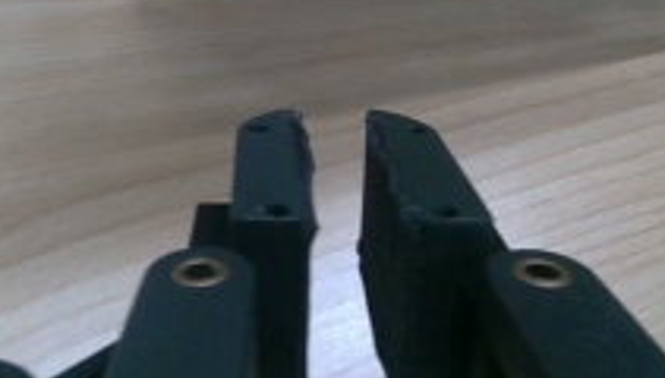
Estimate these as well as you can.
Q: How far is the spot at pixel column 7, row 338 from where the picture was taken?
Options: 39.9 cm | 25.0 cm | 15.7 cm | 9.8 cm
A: 15.7 cm
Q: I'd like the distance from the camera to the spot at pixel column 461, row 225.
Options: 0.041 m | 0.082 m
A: 0.082 m
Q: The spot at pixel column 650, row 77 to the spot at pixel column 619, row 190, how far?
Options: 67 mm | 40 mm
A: 67 mm
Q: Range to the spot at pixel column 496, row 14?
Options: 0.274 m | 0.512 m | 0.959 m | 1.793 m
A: 0.274 m
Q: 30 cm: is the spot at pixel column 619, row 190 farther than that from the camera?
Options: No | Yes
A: No
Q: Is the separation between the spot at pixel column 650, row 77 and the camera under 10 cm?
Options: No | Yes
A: No
